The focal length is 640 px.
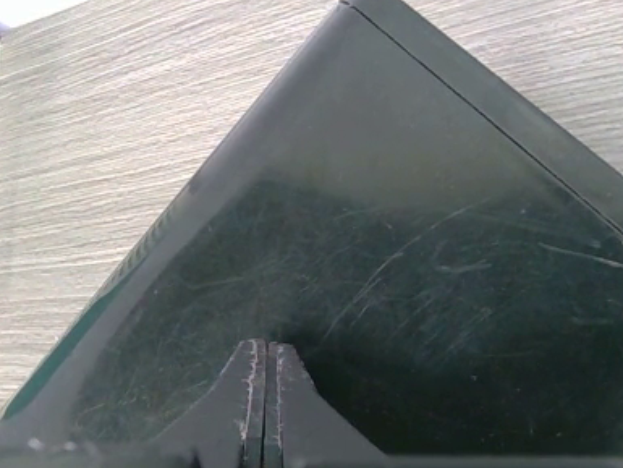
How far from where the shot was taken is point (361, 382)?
5.47 inches

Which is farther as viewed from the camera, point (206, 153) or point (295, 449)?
point (206, 153)

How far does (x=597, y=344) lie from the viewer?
12.0 cm

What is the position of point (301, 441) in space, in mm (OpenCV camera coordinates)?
(-1, 28, 85)

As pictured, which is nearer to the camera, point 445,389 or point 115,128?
point 445,389

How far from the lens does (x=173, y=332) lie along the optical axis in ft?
0.542

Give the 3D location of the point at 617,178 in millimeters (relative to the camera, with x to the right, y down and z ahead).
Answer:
(58, -10, 125)

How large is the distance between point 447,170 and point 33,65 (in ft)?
1.506

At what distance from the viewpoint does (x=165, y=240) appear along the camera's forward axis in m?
0.175

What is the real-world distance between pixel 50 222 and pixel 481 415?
41.0cm

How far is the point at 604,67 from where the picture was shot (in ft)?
1.015

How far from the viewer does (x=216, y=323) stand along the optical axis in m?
0.160

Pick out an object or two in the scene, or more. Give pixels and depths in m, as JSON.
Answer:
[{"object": "black box", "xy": [489, 268], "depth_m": 0.133}]

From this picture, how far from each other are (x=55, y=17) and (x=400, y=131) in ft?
1.456

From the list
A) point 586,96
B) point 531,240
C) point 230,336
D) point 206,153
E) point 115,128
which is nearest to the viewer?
point 531,240

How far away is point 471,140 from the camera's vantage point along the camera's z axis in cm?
14.1

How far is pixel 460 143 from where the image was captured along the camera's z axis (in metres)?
0.142

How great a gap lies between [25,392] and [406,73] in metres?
0.145
